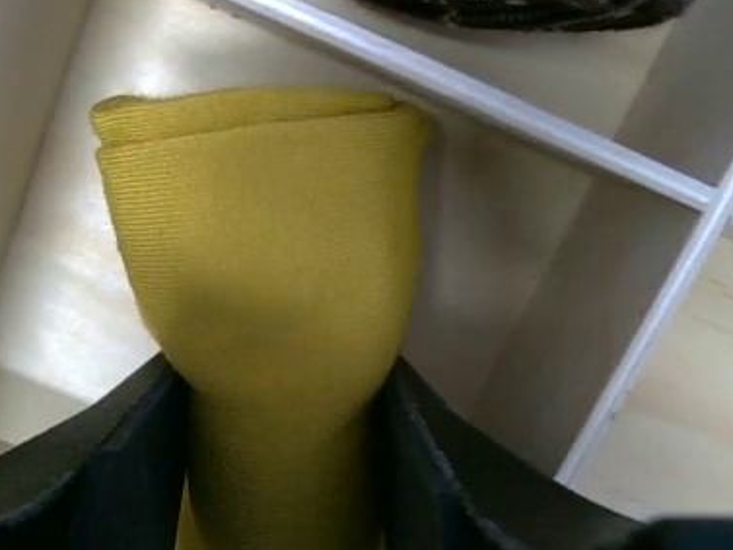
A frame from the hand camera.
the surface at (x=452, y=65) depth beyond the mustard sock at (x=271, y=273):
1.4 inches
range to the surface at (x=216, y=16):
5.7 inches
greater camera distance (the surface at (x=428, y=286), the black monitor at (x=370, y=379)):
black monitor not found
